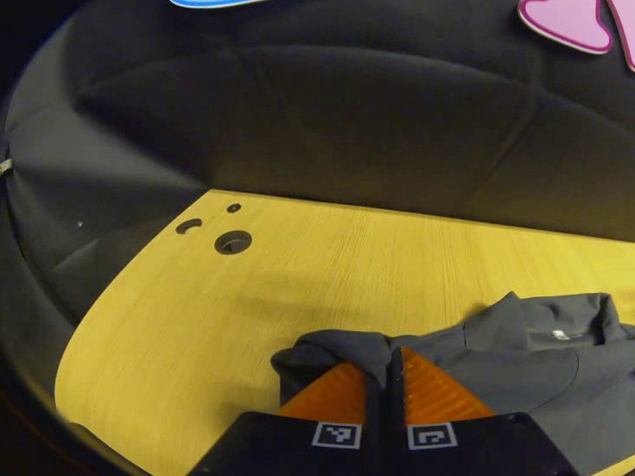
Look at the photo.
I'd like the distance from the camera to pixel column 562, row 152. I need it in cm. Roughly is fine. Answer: Approximately 21 cm
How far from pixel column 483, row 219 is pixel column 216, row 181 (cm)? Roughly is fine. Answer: Approximately 42 cm
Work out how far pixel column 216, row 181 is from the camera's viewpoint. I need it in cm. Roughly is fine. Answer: Approximately 43 cm
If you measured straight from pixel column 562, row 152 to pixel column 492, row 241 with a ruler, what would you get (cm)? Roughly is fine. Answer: Approximately 17 cm
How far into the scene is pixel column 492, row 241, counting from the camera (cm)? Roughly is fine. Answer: Approximately 33 cm
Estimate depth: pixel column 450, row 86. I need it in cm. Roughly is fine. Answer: Approximately 21 cm
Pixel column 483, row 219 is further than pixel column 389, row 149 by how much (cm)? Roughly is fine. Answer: Approximately 5 cm
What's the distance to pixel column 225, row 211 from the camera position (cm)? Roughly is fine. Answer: Approximately 43 cm
